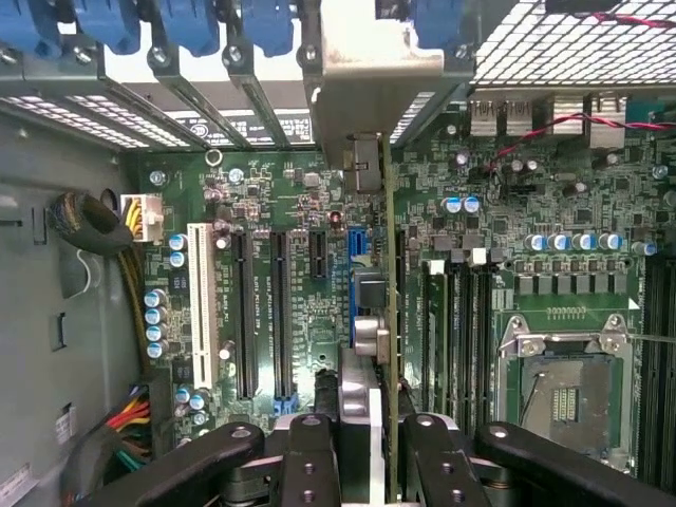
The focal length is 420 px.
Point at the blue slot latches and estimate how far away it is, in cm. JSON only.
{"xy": [191, 21], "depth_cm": 9.8}
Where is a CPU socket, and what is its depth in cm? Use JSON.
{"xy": [565, 386], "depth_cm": 22.9}
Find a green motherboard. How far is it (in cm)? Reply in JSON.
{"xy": [317, 190], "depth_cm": 22.2}
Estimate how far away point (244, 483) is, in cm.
9.1
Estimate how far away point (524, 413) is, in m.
0.229
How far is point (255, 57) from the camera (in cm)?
11.2
